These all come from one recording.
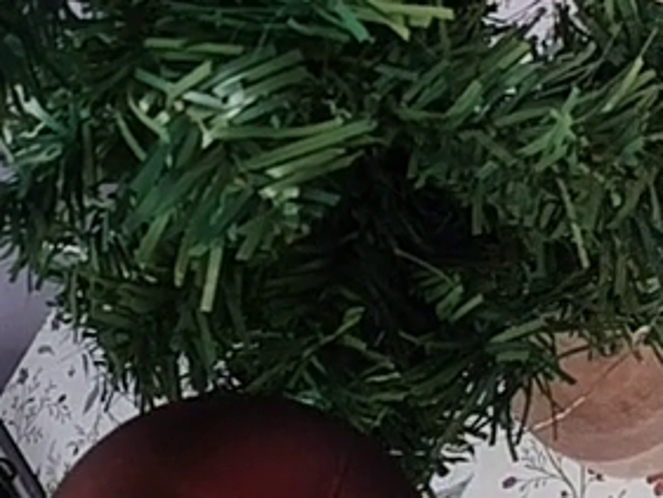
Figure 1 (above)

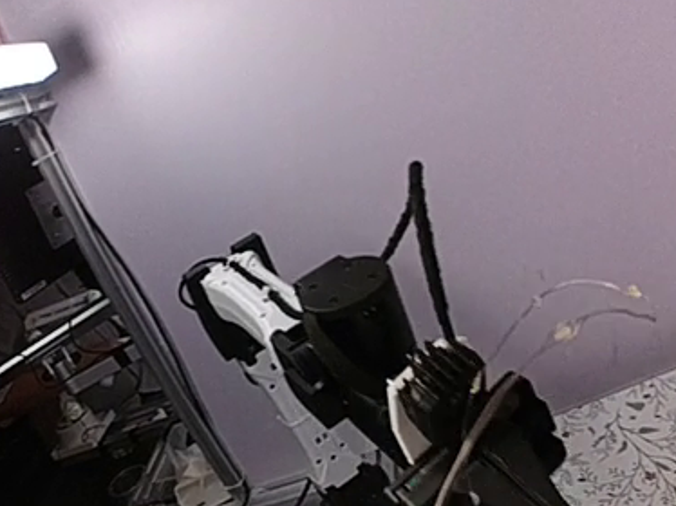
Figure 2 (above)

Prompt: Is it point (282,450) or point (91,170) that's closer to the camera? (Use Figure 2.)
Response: point (91,170)

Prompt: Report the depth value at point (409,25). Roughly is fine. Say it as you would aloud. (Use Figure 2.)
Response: seventy-seven centimetres

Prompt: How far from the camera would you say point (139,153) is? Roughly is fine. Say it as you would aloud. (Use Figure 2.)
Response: eighty-three centimetres

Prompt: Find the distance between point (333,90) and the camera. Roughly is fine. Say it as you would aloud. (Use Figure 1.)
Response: fourteen centimetres

